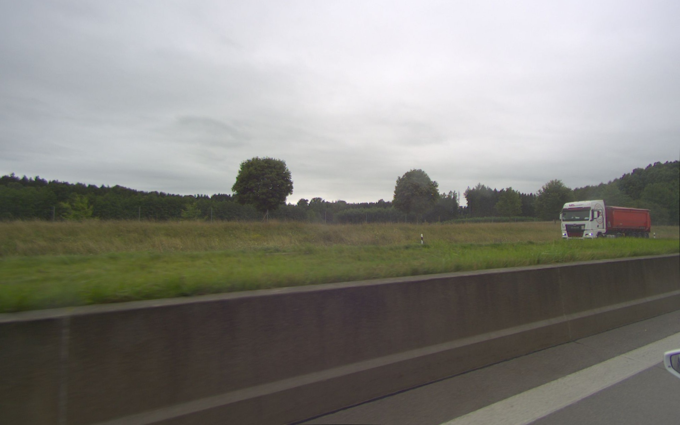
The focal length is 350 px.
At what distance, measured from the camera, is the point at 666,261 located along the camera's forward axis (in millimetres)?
6358

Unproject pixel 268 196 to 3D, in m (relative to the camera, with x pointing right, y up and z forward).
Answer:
(-7.90, 1.97, 37.41)

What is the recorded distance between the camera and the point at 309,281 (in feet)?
9.94

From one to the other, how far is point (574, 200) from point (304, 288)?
118 ft

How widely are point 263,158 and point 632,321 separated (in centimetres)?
3653

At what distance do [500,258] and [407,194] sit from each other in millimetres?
44001

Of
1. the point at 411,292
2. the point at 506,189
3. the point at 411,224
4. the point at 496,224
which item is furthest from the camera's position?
the point at 506,189

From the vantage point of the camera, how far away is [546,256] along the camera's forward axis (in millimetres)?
5266

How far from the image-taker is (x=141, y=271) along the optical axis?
3.38 meters

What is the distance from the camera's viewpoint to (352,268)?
3.88m

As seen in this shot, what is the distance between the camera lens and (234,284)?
2.79 m

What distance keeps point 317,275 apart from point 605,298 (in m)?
4.64

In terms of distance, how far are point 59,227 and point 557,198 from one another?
81.0m

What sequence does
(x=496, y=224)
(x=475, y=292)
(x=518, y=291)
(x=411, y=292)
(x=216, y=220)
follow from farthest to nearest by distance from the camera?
1. (x=496, y=224)
2. (x=216, y=220)
3. (x=518, y=291)
4. (x=475, y=292)
5. (x=411, y=292)

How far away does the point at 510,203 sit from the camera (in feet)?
213

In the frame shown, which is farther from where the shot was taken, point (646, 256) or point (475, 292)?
point (646, 256)

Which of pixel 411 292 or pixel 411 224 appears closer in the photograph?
pixel 411 292

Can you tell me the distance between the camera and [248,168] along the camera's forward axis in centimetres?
3704

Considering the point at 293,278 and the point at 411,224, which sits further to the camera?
the point at 411,224

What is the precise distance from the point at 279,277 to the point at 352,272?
74cm

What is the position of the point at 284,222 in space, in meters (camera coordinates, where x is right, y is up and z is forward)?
(-5.06, -0.63, 30.32)

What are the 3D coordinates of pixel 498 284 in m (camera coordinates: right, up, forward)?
(1.85, -0.79, 4.13)

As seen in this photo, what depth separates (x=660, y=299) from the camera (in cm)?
604
